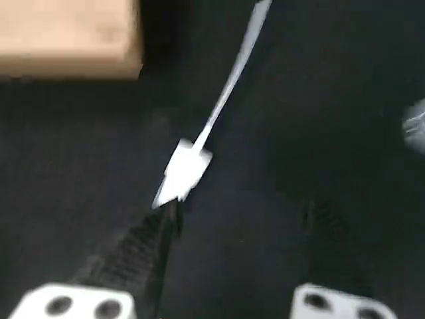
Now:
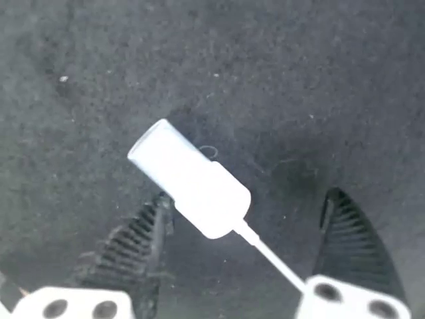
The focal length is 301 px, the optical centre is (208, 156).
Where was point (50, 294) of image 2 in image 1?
on the gripper
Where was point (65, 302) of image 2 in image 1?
on the gripper
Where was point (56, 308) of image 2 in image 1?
on the gripper
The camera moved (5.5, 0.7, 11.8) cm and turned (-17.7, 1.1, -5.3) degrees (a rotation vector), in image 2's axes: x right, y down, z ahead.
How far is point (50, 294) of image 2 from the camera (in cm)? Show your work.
In image 1: it moves with the camera, so can't triangulate
Depth by eye ≈ 7.6 cm
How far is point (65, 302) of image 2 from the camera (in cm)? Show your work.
In image 1: it moves with the camera, so can't triangulate
Depth by eye ≈ 7.4 cm
